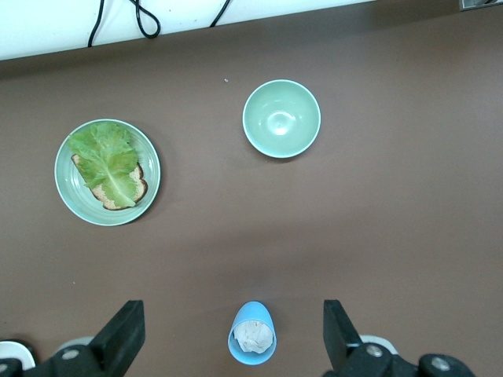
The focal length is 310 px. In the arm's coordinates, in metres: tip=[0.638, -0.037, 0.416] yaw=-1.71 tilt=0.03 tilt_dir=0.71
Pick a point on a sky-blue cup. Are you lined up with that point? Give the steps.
Sky-blue cup: at (252, 310)
Going straight down, the gripper lands at: (254, 209)
Gap right in the picture ≈ -0.005 m
Gap up in the picture ≈ -0.173 m
Picture right, in the arm's axes = (cos(yaw), sin(yaw)) = (cos(-1.71), sin(-1.71)) = (-0.139, -0.990)
Picture up, in the arm's axes = (-sin(yaw), cos(yaw)) = (0.990, -0.139)
Move = gap right × picture right + gap up × picture up = -0.005 × (-0.139, -0.990) + (-0.173) × (0.990, -0.139) = (-0.171, 0.029) m
New position = tip + move = (0.638, -0.037) + (-0.171, 0.029) = (0.467, -0.008) m
Distance to move = √((-0.171)² + 0.029²) = 0.173 m
Lined up (within 0.02 m)? 0.173 ≥ 0.02, so no
